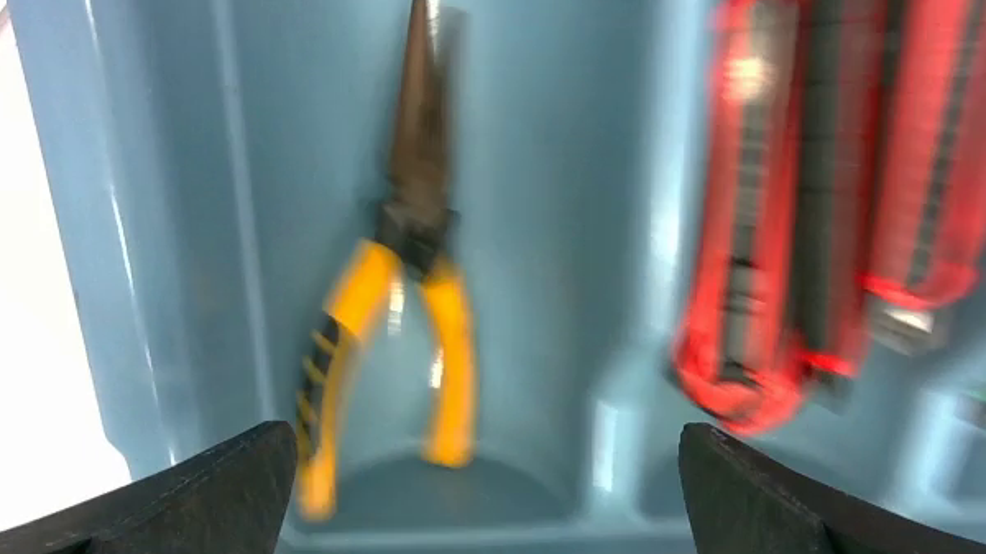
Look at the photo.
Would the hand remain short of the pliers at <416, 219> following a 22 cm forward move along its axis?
Nope.
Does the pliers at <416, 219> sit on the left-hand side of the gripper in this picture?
Yep.
